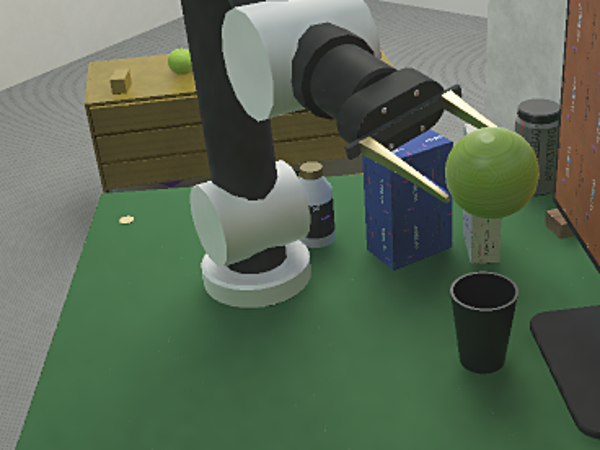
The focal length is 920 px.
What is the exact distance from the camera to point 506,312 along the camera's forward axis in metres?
0.985

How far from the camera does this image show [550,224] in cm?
128.6

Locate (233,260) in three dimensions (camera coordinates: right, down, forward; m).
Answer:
(-0.081, 0.044, 1.159)

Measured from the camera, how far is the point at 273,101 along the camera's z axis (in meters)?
0.850

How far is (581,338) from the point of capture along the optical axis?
3.472 ft

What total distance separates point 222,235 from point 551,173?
533mm

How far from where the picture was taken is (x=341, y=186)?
1452 millimetres

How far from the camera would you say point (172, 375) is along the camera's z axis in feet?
3.558

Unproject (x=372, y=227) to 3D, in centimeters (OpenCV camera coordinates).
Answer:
(9.9, 0.3, 124.8)

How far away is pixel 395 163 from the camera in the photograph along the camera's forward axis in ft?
2.380

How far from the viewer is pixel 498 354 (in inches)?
40.18

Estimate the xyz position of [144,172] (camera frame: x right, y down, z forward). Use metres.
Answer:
(-0.426, -0.146, 2.599)

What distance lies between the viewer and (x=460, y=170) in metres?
0.667
